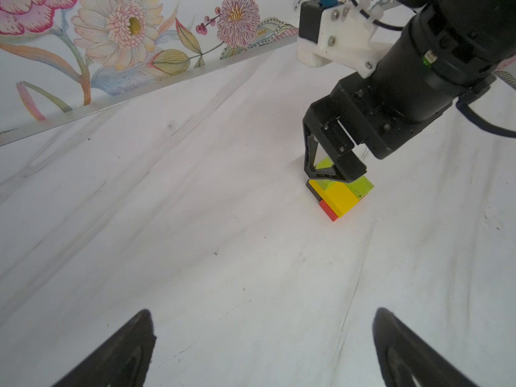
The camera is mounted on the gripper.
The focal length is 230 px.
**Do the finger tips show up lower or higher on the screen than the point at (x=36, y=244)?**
Lower.

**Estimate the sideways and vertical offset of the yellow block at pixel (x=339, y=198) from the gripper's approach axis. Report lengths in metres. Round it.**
Right 0.10 m, down 0.04 m.

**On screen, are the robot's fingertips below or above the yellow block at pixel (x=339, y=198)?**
Below.

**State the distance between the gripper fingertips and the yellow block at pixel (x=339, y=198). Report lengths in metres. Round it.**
0.22 m.

